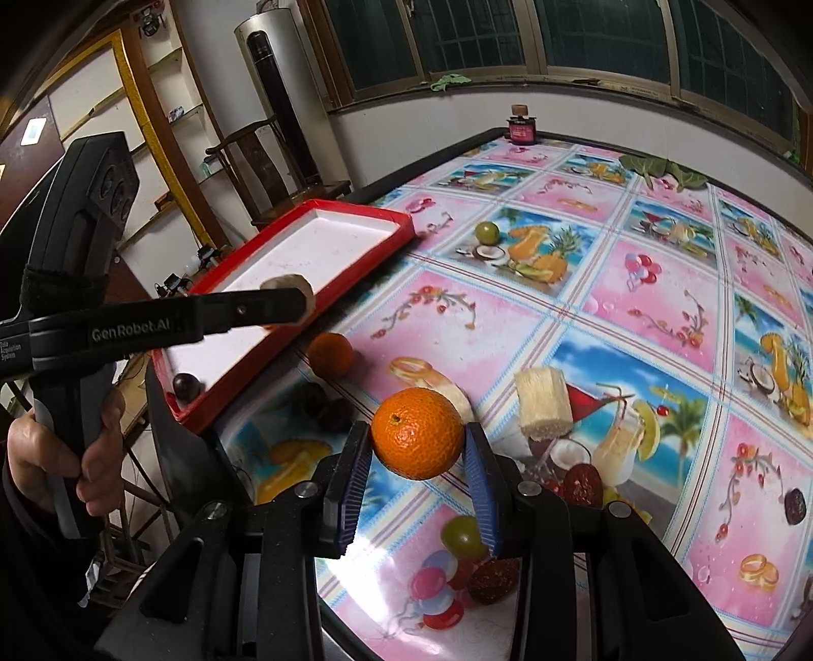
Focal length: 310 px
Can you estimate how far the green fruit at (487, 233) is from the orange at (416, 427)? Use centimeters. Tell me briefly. Roughly 24.6 cm.
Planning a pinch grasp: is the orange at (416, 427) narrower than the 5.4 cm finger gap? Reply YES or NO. YES
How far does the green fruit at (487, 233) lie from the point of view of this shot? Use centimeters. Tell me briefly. Somewhere near 29.2 cm.
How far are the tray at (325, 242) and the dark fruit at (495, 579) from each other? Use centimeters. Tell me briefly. approx 37.7 cm
